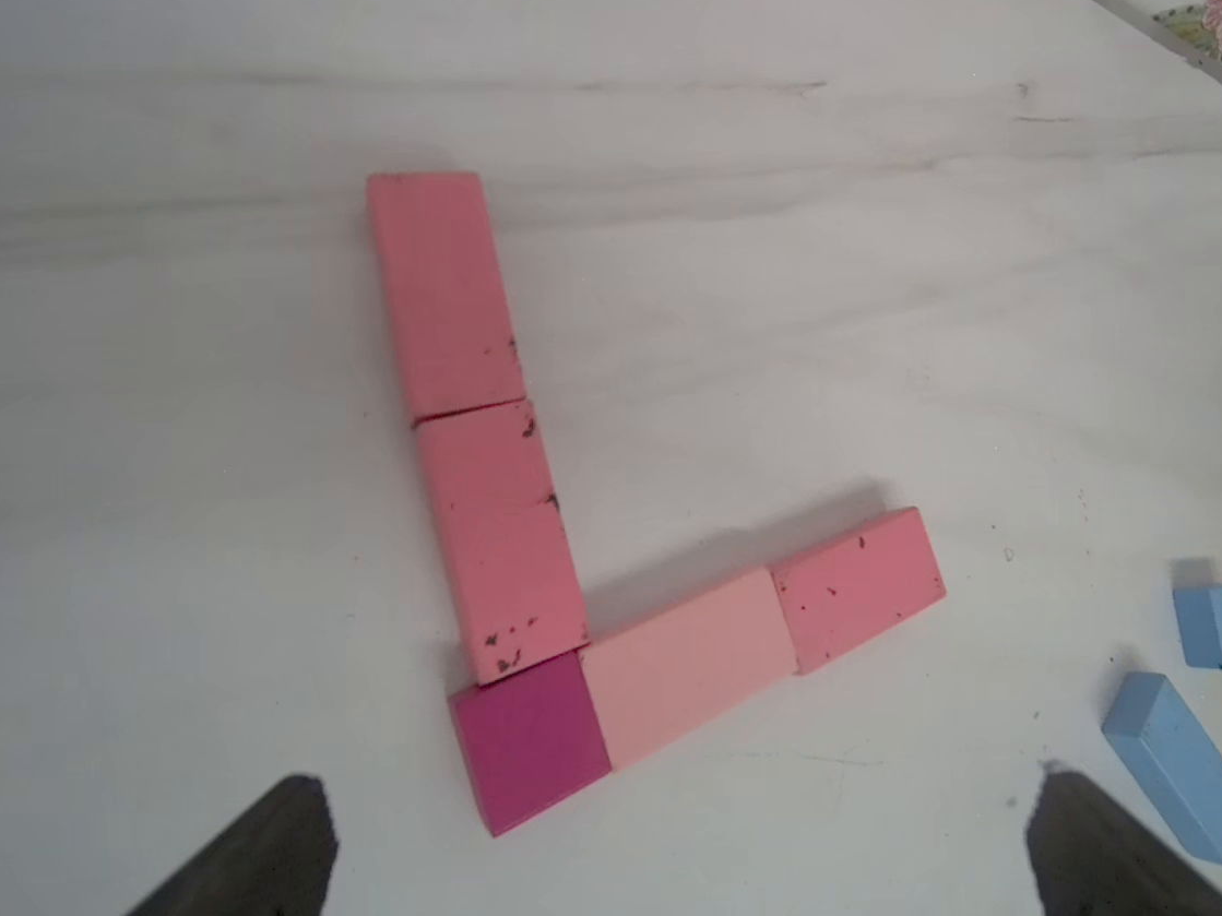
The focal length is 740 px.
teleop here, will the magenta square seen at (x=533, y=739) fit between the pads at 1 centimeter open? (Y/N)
N.

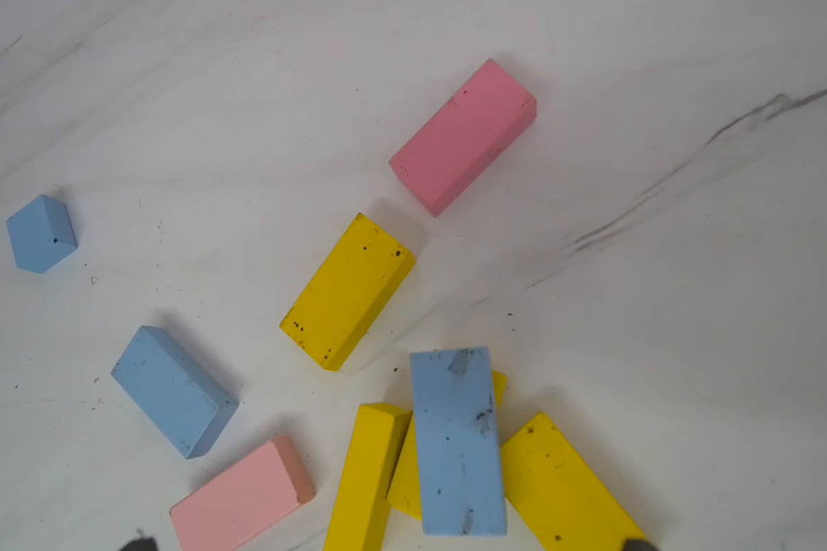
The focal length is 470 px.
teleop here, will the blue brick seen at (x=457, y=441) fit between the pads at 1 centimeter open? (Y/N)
N.

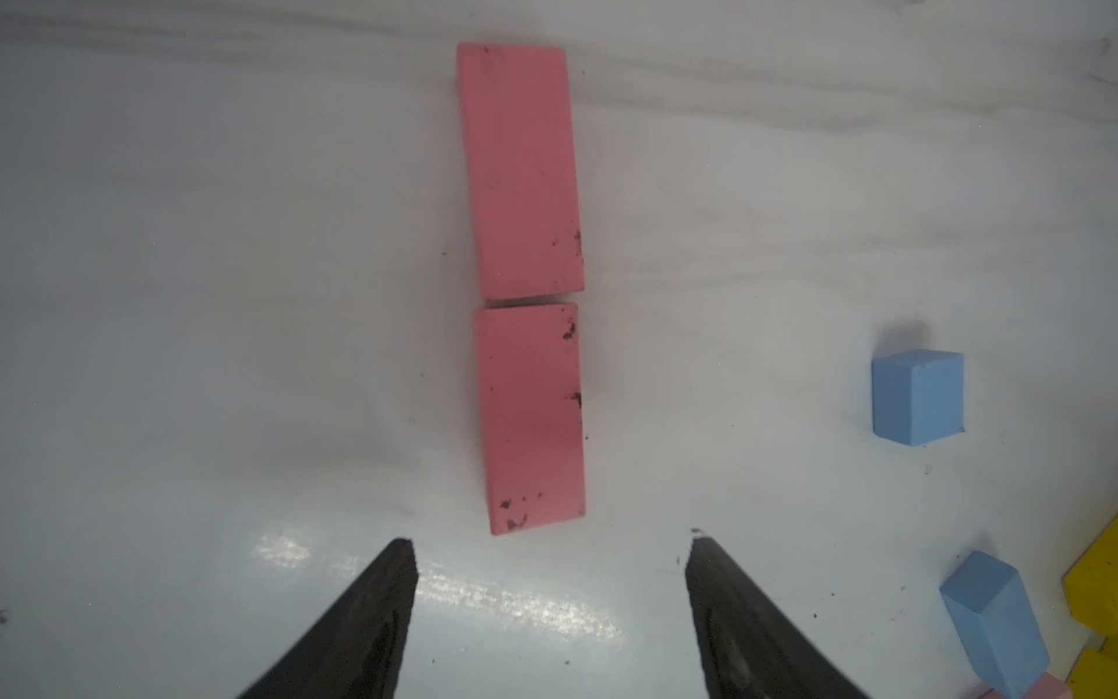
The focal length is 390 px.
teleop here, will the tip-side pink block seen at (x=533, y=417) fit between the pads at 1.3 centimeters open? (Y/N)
N.

